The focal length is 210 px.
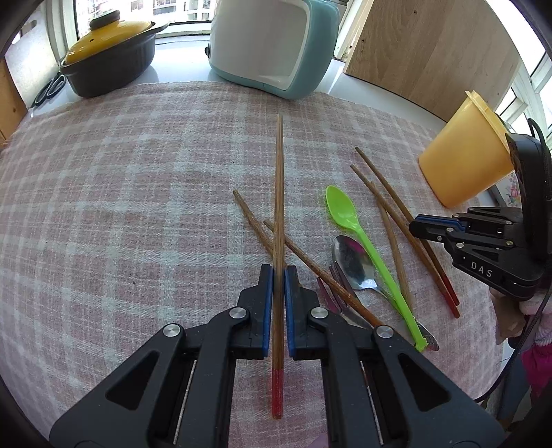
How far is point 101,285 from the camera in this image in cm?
11.2

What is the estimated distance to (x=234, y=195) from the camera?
167 millimetres

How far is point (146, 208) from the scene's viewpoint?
14.6 centimetres

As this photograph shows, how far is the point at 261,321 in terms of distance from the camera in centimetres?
7.5

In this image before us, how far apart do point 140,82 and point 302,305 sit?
33.5 cm

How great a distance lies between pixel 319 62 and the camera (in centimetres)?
16.3

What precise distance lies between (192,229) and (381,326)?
13.5cm

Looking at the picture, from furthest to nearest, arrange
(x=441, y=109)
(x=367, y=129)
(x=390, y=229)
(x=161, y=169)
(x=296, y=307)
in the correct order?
(x=441, y=109) → (x=367, y=129) → (x=390, y=229) → (x=161, y=169) → (x=296, y=307)

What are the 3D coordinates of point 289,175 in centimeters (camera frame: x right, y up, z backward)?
(1.2, 3.8, -18.8)

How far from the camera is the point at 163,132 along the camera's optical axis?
17.9 cm

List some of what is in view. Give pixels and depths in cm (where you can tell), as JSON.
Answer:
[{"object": "red-ended wooden chopstick", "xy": [278, 193], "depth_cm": 14.0}, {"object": "pink checked cloth", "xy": [138, 207], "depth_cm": 14.4}, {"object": "yellow lid", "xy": [109, 36]}, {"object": "teal-and-white appliance", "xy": [273, 45], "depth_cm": 17.2}, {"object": "wooden panel", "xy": [431, 52]}]

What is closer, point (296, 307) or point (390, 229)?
point (296, 307)

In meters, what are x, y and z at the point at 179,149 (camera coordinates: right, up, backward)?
(-0.090, 0.062, -0.174)

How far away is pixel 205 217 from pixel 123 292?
8.7cm

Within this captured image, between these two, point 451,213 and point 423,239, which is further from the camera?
point 451,213

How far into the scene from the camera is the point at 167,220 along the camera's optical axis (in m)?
0.15

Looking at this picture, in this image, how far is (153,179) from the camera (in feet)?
0.52

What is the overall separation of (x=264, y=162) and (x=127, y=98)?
0.676ft
